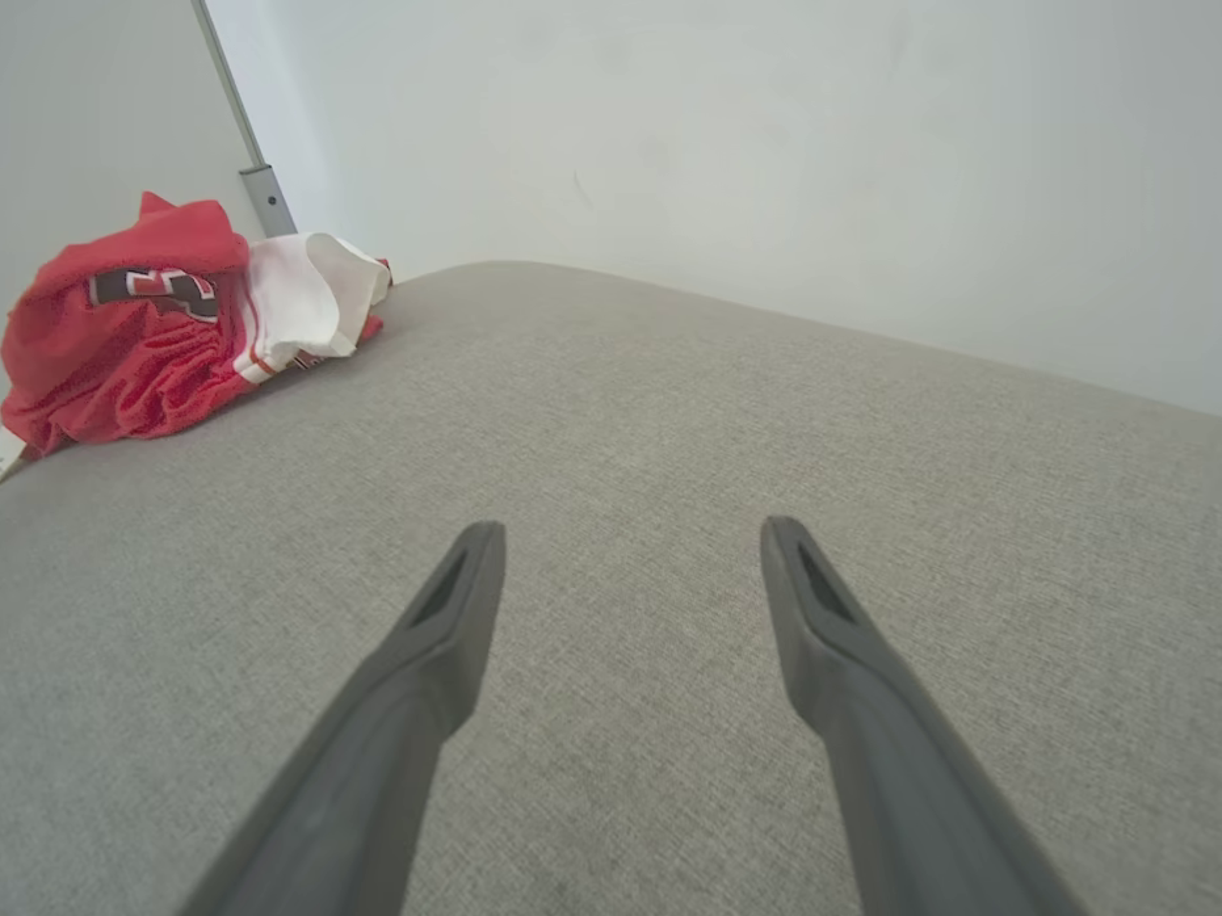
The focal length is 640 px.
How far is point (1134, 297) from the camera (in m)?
0.412
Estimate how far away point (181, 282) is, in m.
0.334
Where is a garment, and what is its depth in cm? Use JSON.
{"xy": [131, 341], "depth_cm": 33.4}
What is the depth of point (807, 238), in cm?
53.3
